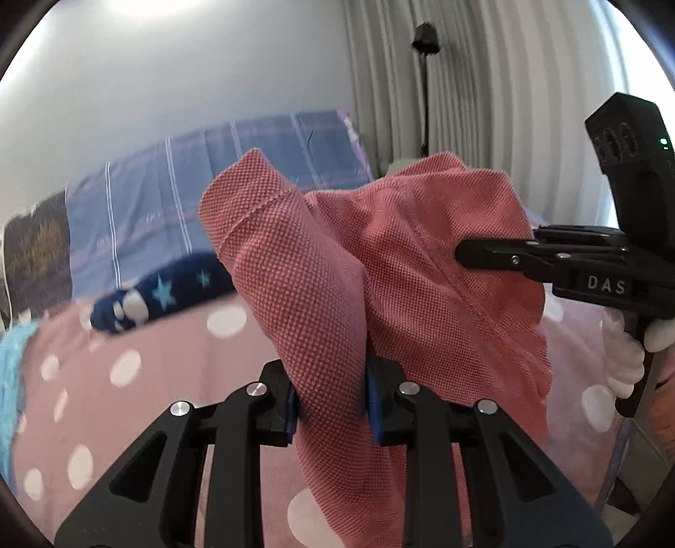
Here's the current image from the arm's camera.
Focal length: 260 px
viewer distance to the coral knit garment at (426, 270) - 0.13m
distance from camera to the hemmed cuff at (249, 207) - 0.08m
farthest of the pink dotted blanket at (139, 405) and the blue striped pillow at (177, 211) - the blue striped pillow
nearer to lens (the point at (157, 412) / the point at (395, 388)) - the point at (395, 388)
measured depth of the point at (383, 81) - 1.20m
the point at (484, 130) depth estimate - 0.90m
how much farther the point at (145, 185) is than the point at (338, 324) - 0.71m
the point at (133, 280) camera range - 0.73m
